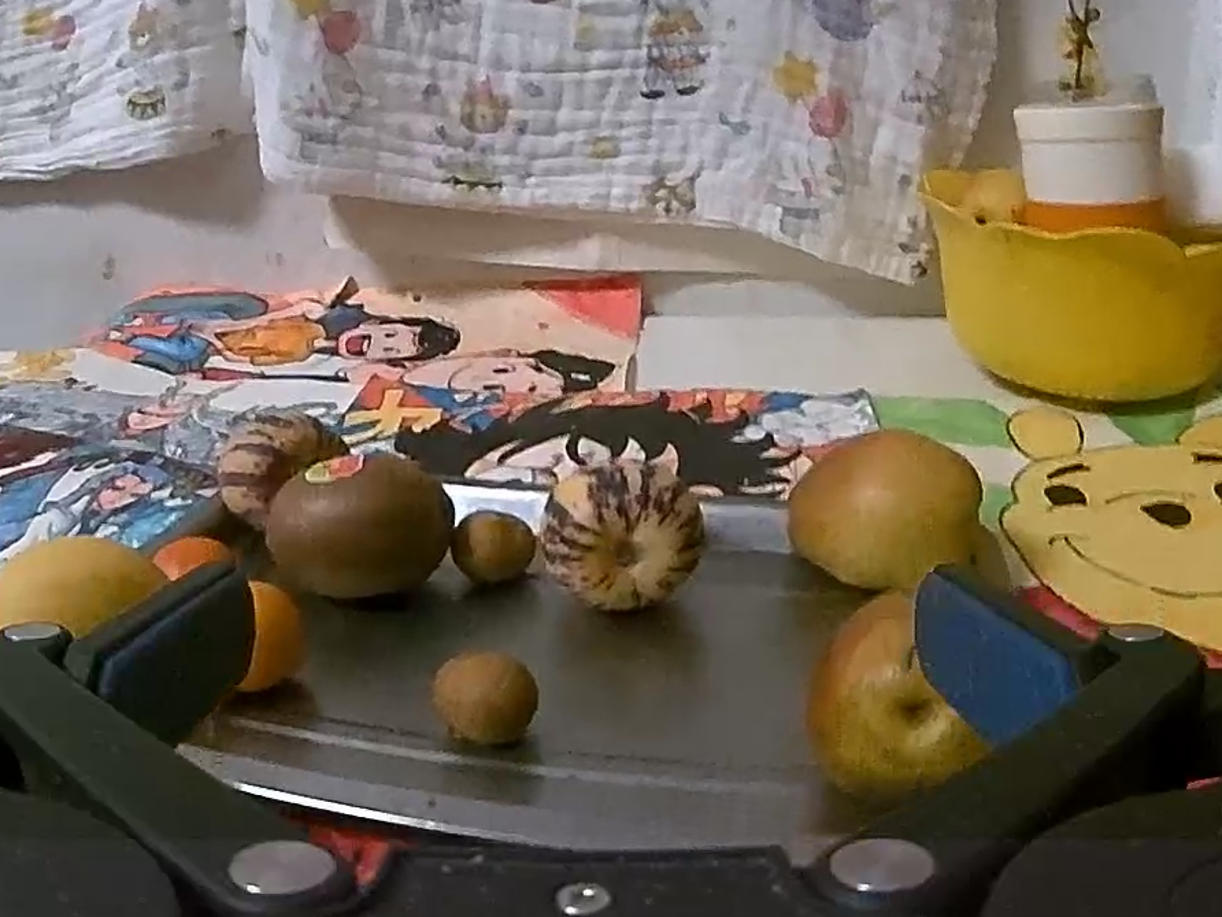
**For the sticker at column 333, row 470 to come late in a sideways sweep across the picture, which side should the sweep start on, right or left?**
right

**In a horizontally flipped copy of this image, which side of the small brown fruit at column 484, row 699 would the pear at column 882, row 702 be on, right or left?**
left

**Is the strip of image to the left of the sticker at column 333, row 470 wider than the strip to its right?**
no

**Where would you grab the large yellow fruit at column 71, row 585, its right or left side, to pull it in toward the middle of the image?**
right

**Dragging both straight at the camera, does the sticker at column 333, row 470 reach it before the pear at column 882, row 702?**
no

